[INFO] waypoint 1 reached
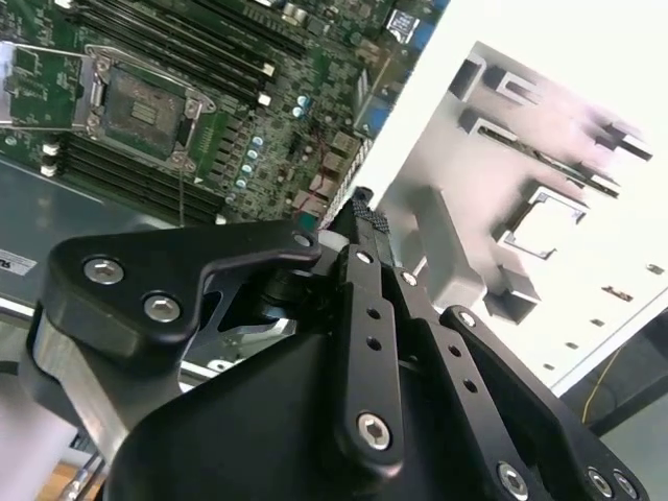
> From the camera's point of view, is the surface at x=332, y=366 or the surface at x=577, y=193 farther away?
The surface at x=577, y=193
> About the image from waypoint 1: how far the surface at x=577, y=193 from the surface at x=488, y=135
4.4 inches
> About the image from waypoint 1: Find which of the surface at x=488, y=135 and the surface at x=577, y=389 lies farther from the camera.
The surface at x=577, y=389
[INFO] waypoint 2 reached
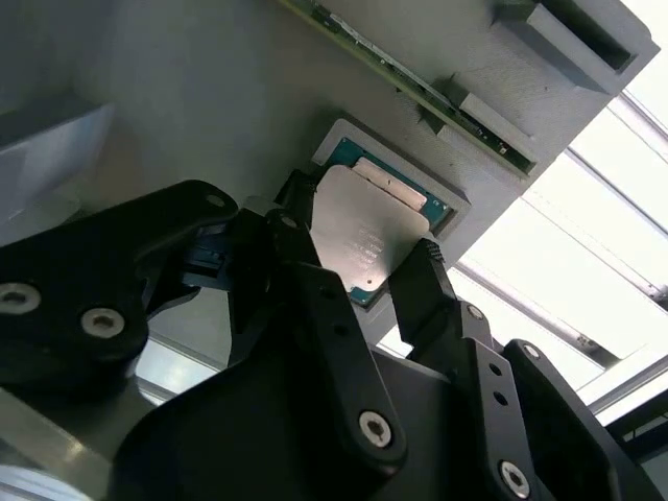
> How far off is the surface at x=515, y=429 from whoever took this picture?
3.1 inches
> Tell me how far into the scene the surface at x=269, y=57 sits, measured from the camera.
5.3 inches
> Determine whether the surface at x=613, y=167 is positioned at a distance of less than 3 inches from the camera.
No
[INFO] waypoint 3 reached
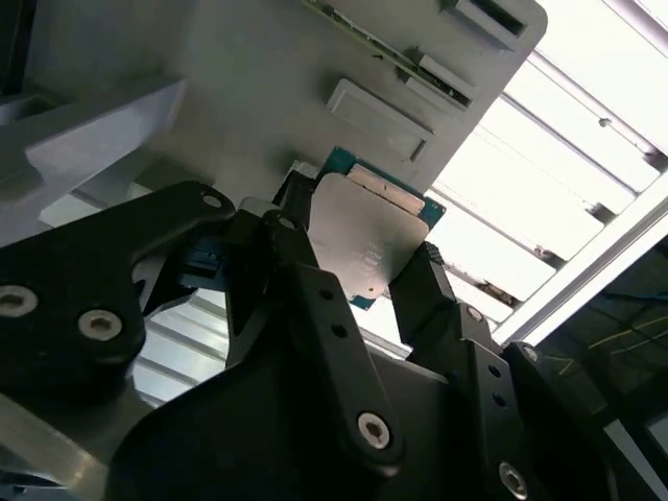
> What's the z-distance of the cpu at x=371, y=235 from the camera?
5.8 inches
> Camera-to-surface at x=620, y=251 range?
10.3 inches
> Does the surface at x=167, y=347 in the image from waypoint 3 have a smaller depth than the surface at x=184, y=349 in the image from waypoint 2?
No
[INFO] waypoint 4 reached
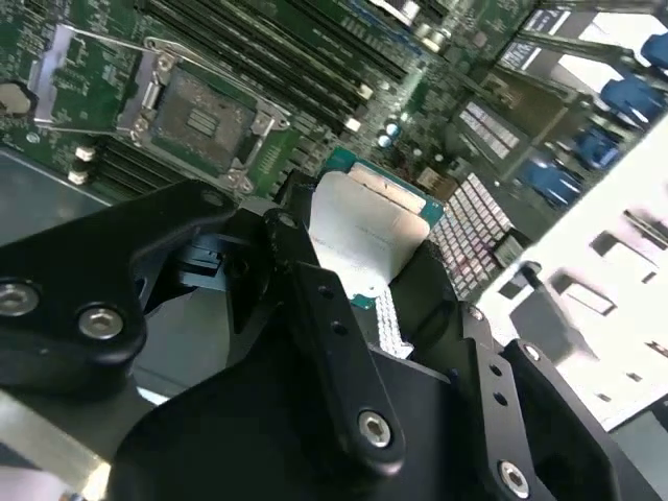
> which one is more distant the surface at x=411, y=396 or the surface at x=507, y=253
The surface at x=507, y=253
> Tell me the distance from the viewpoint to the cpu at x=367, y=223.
5.7 inches
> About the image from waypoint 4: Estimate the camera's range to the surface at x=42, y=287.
2.5 inches
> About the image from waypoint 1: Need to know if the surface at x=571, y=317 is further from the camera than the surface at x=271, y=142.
Yes
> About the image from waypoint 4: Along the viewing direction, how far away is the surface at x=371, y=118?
11.2 inches
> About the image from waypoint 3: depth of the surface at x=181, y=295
4.1 inches
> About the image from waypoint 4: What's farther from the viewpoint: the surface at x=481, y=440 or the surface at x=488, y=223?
The surface at x=488, y=223
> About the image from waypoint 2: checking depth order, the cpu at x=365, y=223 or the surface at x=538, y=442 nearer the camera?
The surface at x=538, y=442
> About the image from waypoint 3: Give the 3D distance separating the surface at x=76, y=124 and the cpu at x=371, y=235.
4.1 inches
